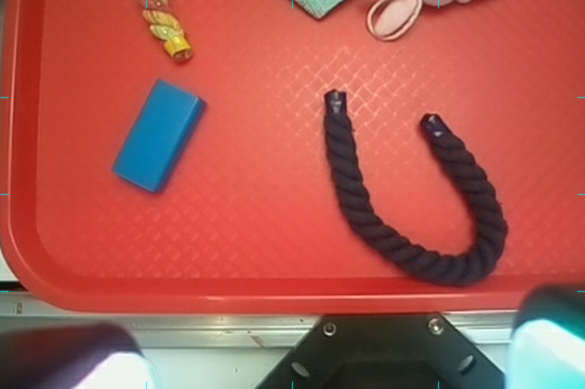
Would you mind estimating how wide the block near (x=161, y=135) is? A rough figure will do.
3 cm
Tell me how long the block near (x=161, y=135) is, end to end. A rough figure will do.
6 cm
